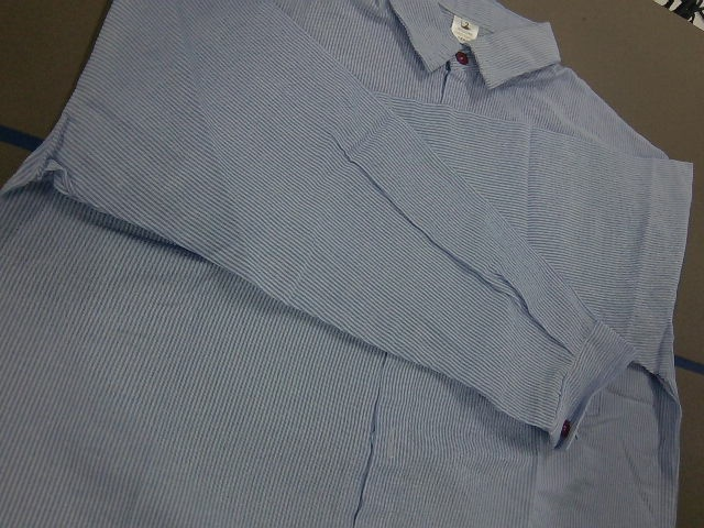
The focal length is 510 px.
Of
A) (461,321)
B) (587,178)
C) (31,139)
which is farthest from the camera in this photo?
(587,178)

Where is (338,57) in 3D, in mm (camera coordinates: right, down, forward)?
(-11, -167, 409)

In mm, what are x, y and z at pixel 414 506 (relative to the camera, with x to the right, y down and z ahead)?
(42, 163, 348)

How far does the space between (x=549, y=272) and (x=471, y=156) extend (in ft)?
0.39

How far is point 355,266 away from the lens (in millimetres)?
369

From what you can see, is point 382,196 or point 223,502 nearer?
point 223,502

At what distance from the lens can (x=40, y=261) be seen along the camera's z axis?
0.993 feet

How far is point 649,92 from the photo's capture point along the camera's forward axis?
21.18 inches

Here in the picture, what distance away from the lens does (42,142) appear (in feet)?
1.05

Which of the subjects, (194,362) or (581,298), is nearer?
(194,362)

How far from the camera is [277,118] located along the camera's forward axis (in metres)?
0.38

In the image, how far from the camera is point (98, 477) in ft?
0.95

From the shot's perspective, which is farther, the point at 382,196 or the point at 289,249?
the point at 382,196

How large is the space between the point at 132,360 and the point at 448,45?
35.7 centimetres

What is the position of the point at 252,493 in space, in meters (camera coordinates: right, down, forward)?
(-0.061, 0.139, 0.314)

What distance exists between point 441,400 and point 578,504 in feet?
0.46

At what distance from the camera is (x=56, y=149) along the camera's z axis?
31.3 cm

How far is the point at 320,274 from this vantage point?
0.36 m

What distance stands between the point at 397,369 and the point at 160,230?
0.19 m

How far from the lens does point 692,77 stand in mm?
571

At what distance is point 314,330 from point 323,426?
6.4 cm

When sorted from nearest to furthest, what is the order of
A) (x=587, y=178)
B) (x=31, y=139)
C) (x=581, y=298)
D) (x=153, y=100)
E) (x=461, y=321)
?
(x=31, y=139) → (x=153, y=100) → (x=461, y=321) → (x=581, y=298) → (x=587, y=178)

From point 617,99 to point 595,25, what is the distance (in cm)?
8.4
